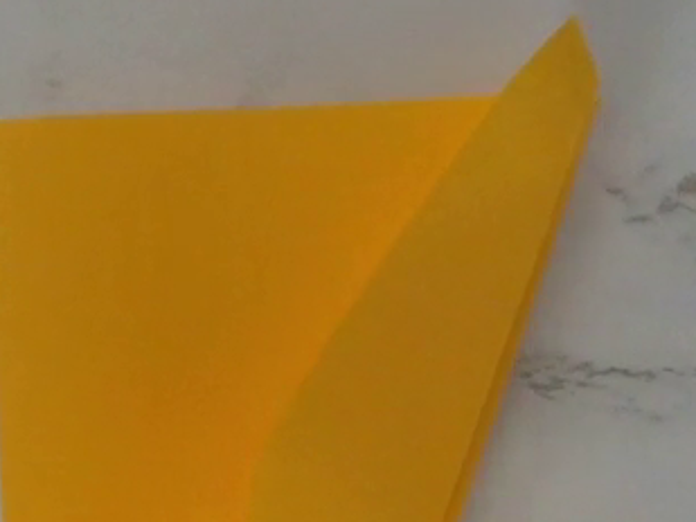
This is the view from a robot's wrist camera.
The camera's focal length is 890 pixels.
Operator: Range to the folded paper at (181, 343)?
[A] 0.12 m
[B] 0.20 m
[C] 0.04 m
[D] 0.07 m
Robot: [A]
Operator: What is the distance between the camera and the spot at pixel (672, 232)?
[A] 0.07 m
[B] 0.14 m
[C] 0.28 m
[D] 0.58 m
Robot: [B]
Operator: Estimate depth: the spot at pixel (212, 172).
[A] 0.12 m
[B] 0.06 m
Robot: [A]
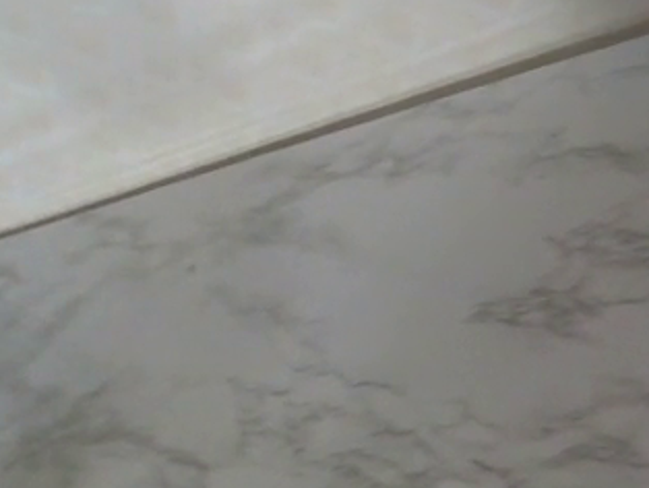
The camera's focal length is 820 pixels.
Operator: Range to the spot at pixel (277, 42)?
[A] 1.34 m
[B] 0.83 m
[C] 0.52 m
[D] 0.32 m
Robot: [C]
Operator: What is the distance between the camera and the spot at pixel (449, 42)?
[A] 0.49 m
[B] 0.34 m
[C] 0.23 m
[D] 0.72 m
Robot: [A]
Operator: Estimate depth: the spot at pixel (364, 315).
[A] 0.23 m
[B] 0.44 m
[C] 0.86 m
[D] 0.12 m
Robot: [B]
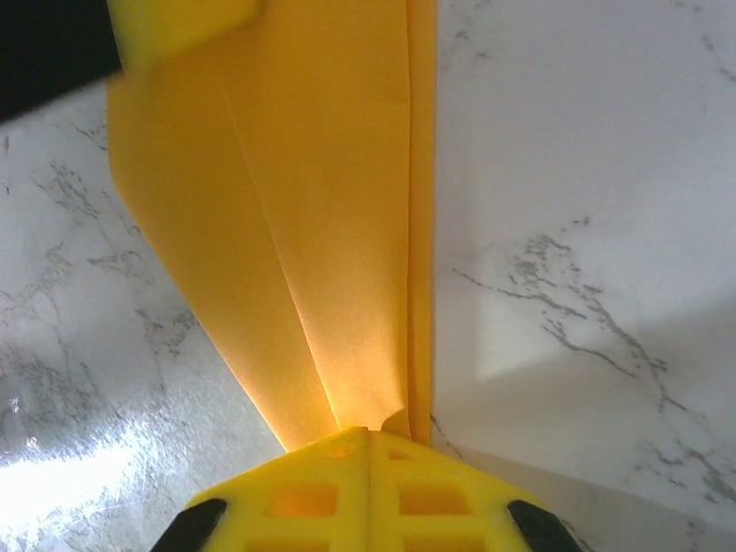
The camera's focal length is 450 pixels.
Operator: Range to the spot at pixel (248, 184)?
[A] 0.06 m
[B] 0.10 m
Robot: [B]
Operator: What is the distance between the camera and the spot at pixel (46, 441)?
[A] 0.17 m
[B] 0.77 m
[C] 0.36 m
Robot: [A]
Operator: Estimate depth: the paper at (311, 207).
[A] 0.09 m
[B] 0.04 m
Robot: [A]
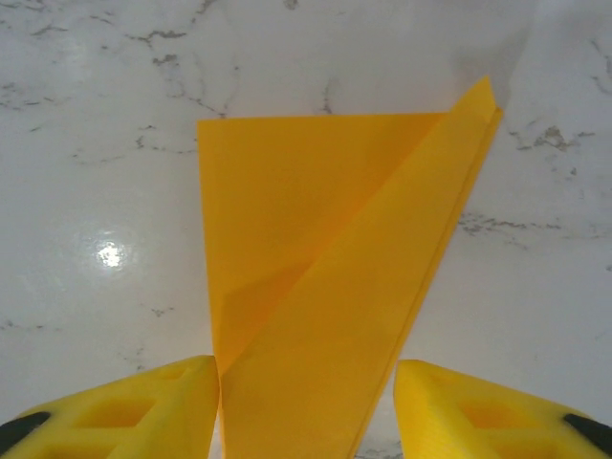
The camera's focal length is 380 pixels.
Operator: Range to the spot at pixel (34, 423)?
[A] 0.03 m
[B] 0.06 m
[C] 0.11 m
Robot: [B]
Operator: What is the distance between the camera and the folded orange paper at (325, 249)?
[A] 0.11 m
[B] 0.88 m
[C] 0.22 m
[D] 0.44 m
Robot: [A]
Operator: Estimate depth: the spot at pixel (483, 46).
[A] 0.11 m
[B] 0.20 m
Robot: [A]
